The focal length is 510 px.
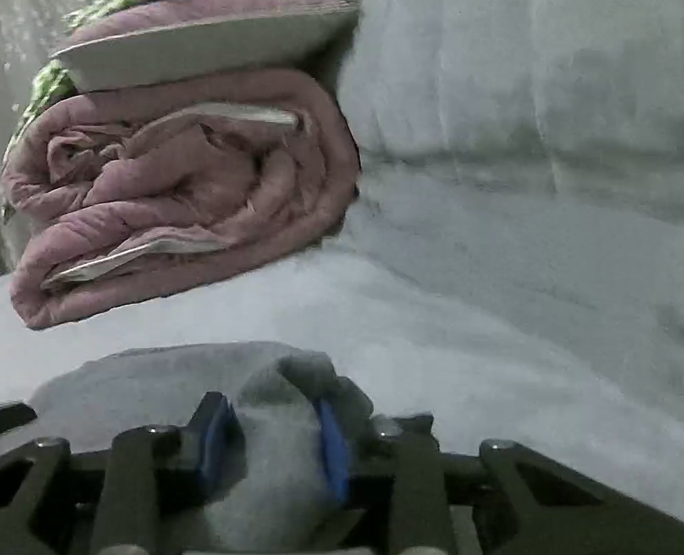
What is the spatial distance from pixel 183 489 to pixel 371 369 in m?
0.223

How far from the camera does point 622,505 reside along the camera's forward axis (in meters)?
0.064

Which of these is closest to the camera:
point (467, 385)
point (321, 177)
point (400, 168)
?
point (467, 385)

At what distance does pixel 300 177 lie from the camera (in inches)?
27.37

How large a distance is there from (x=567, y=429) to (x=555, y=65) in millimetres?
238

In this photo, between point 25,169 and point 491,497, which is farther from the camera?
point 25,169

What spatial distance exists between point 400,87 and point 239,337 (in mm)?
320

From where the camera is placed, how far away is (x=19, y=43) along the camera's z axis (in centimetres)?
170.6

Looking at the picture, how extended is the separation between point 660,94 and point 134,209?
1.963ft

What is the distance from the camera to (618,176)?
0.914 ft

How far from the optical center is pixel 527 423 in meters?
0.211

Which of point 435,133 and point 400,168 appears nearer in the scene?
point 435,133

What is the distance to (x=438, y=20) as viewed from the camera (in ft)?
1.488

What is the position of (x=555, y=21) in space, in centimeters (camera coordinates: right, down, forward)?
(15.1, -17.3, 29.7)

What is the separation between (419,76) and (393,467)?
473 mm

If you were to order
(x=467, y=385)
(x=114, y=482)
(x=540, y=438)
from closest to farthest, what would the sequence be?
(x=114, y=482)
(x=540, y=438)
(x=467, y=385)

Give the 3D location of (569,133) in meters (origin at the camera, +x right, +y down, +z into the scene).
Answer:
(0.154, -0.095, 0.309)

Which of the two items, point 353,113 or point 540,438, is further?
point 353,113

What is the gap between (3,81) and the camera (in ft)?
5.620

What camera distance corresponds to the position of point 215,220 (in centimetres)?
66.1

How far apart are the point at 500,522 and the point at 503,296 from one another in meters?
0.273

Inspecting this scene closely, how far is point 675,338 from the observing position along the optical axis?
201mm

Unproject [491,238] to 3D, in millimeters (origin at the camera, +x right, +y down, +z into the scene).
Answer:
(115, -30, 384)
